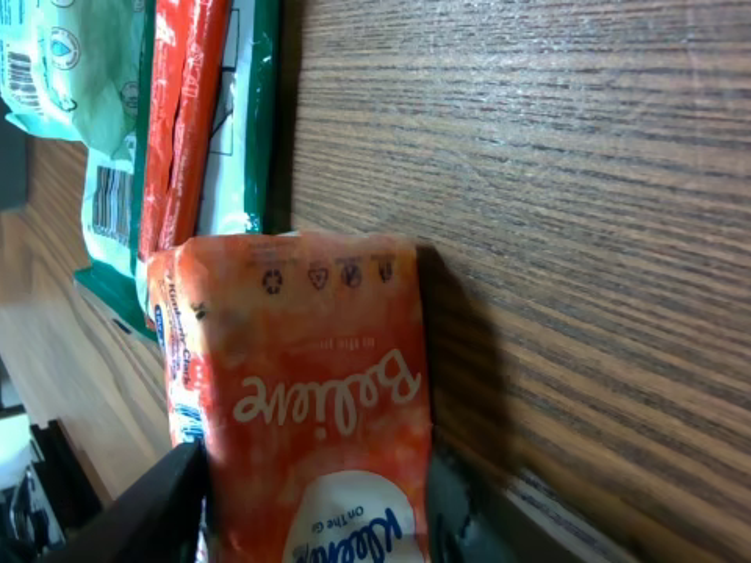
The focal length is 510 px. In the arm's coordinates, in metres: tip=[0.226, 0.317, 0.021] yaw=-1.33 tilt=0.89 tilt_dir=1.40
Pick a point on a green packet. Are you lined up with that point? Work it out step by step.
Green packet: at (66, 39)
Going straight down, the gripper lands at: (313, 466)
Gap right in the image ≈ -0.118 m
Gap up in the image ≈ 0.105 m
Image right, in the arm's axes = (cos(yaw), sin(yaw)) = (cos(-1.33), sin(-1.33)) = (0.238, -0.971)
Image up, in the arm's axes = (-sin(yaw), cos(yaw)) = (0.971, 0.238)
Move = gap right * image right + gap up * image up = -0.118 * (0.238, -0.971) + 0.105 * (0.971, 0.238) = (0.074, 0.140) m
New position = tip + move = (0.226, 0.317) + (0.074, 0.140) = (0.300, 0.457) m
Length of the move = sqrt(0.074^2 + 0.140^2) = 0.158 m
Lined up (within 0.02 m)? 0.158 >= 0.02, so no
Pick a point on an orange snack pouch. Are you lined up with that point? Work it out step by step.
Orange snack pouch: at (290, 315)
Going straight down, the gripper lands at: (313, 466)
Gap right in the image ≈ -0.002 m
Gap up in the image ≈ 0.028 m
Image right, in the arm's axes = (cos(yaw), sin(yaw)) = (cos(-1.33), sin(-1.33)) = (0.238, -0.971)
Image up, in the arm's axes = (-sin(yaw), cos(yaw)) = (0.971, 0.238)
Move = gap right * image right + gap up * image up = -0.002 * (0.238, -0.971) + 0.028 * (0.971, 0.238) = (0.027, 0.009) m
New position = tip + move = (0.226, 0.317) + (0.027, 0.009) = (0.253, 0.326) m
Length of the move = sqrt(0.027^2 + 0.009^2) = 0.028 m
Lined up (within 0.02 m)? 0.028 >= 0.02, so no
